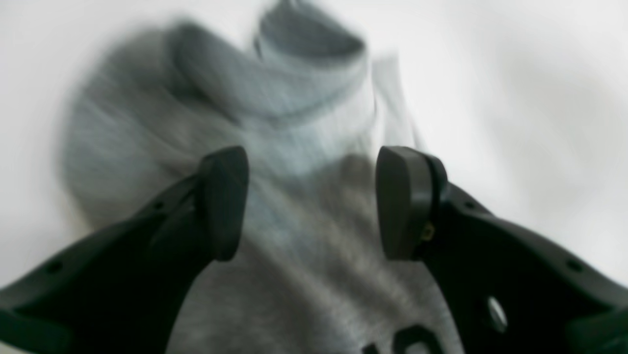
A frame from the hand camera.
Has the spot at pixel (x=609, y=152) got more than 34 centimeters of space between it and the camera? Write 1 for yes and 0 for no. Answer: 0
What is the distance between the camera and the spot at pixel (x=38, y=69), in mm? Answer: Approximately 165 millimeters.
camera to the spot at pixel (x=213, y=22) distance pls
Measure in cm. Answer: Maybe 17.0 centimeters.
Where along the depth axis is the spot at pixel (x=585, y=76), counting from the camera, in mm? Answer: 164 millimeters from the camera.
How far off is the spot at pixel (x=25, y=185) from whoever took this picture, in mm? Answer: Depth: 147 millimeters.
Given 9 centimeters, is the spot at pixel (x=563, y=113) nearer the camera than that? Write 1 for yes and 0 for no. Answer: 0
